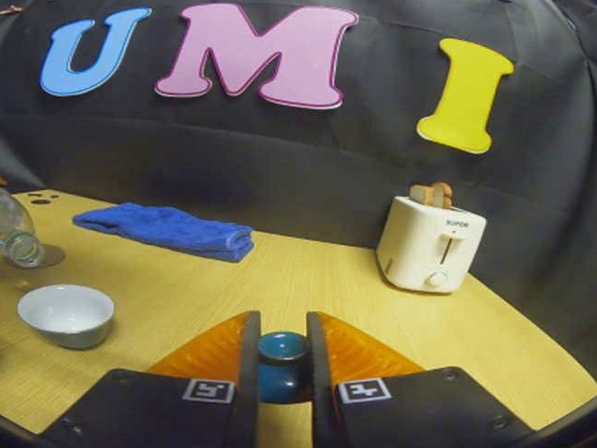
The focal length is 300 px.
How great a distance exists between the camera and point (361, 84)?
542 mm

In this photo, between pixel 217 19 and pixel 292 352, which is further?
pixel 217 19

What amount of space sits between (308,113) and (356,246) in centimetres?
36.0

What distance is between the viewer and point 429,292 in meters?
0.46

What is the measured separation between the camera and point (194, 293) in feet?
1.17

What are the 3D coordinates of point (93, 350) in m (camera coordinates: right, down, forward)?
(-0.180, 0.132, 0.190)

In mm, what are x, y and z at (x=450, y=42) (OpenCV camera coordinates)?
(361, -464, 478)

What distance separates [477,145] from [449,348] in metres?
0.50

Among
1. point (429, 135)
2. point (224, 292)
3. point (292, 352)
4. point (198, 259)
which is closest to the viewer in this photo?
point (292, 352)

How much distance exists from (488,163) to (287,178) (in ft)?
1.56

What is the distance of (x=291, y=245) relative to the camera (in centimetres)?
63.3

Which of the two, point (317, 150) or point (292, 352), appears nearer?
point (292, 352)

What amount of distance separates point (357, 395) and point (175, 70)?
2.371 feet

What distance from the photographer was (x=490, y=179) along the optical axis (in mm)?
573

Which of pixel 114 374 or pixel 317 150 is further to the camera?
pixel 317 150

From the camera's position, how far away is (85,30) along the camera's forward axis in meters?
0.49

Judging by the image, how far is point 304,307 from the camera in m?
0.38

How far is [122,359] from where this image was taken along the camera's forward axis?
0.638 feet

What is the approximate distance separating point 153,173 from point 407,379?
2.332ft

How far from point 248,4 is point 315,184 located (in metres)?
0.54

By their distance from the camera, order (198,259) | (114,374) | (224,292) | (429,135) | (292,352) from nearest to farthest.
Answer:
(114,374)
(292,352)
(224,292)
(198,259)
(429,135)

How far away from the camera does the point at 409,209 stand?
455 mm

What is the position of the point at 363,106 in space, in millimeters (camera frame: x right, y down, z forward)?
(140, -279, 557)
